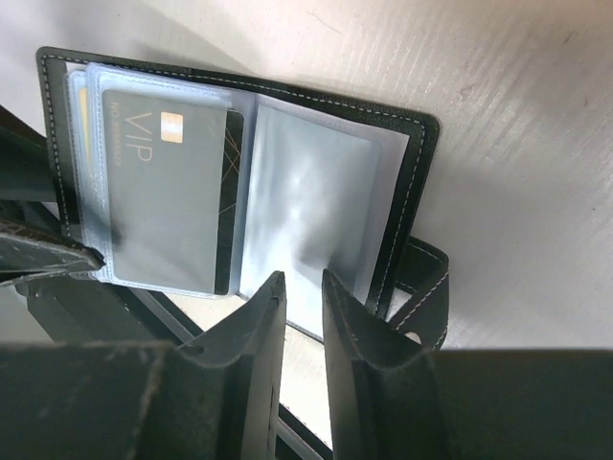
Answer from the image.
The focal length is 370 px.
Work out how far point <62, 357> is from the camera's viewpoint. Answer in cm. 3.3 centimeters
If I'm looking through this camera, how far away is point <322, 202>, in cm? 14.6 centimeters
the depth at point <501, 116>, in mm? 108 millimeters
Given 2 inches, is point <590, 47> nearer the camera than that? nope
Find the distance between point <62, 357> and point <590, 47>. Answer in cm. 12.5 centimeters
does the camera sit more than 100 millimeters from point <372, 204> yep
